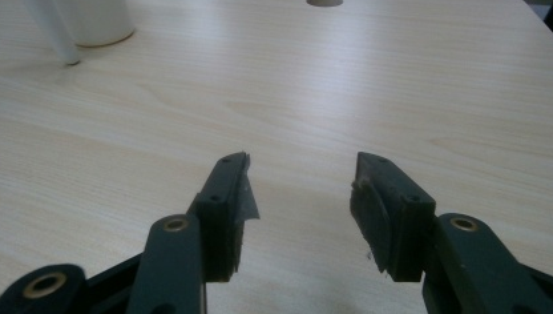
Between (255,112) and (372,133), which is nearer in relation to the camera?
(372,133)

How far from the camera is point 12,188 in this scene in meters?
0.167

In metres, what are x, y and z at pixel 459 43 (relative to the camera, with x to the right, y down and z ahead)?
(0.182, -0.113, 0.286)

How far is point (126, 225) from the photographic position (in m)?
0.147

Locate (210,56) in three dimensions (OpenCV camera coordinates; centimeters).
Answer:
(-6.4, -9.7, 27.9)

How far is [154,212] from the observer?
0.152 meters

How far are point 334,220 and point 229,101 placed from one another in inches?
4.94

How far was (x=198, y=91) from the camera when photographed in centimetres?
23.5

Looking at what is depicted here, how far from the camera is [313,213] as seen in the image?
0.489ft

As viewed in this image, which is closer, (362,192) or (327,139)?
(362,192)

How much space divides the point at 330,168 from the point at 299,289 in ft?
0.239

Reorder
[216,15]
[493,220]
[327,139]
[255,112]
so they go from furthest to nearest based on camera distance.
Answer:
[216,15] → [255,112] → [327,139] → [493,220]

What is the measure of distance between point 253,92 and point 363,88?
8.9 centimetres

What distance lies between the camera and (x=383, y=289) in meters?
0.121

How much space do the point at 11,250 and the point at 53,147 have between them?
77 mm

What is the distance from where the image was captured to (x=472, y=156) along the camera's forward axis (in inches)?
6.89

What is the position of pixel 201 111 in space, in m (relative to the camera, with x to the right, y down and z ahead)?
(-0.056, -0.034, 0.215)

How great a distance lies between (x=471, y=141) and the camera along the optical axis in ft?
0.603

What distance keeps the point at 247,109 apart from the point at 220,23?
0.183 meters

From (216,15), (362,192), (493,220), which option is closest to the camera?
(362,192)

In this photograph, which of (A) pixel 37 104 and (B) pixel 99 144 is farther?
(A) pixel 37 104

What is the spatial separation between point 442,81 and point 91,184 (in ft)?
0.871

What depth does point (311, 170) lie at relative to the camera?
17.0 cm
